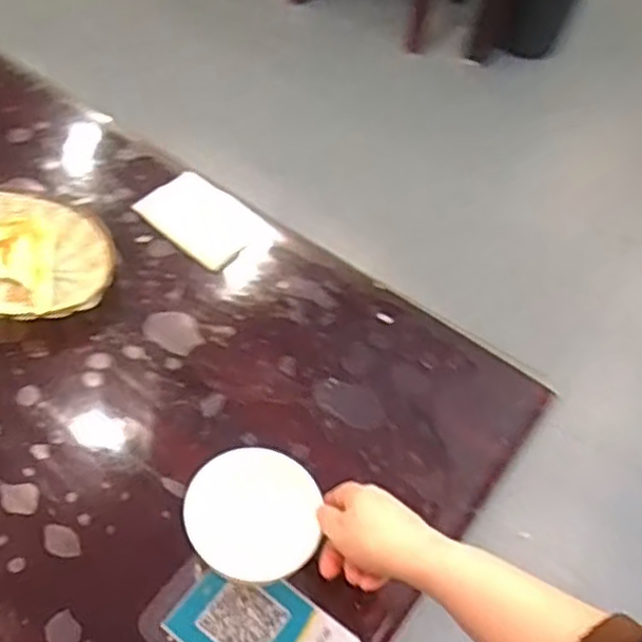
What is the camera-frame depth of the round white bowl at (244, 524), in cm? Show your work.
Opposite edges: (182, 504), (321, 504)
True span across the view ≈ 11.2 cm
Apparent span = 321 - 182 = 139 px
Focal length ≈ 770 px
Depth = focal length × true span / apparent span = 770 × 11.2 / 139 = 62.0 cm
